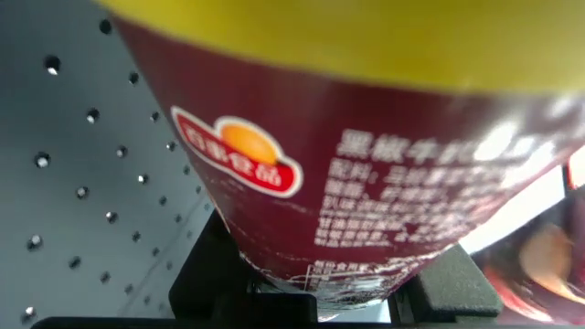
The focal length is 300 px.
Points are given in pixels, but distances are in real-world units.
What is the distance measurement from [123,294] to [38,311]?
0.04 meters

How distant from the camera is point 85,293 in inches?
5.68

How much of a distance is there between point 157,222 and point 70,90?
88mm

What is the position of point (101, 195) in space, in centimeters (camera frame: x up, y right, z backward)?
(-1.2, -9.0, -13.9)

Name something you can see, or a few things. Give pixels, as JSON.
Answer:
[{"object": "can", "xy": [366, 183]}]

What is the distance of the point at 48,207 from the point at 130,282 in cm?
6.8

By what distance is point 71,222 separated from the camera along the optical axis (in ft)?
0.43

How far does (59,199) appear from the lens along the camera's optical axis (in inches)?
4.85

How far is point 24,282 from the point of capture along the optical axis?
0.12 metres

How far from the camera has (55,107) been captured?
113 millimetres

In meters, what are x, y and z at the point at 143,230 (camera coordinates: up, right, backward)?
(-0.035, -0.084, -0.169)

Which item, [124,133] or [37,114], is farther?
[124,133]

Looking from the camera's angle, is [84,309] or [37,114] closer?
[37,114]

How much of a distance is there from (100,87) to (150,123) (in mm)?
31

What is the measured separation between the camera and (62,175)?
12.2 cm

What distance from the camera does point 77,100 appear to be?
0.390 ft

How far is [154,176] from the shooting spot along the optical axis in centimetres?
16.6
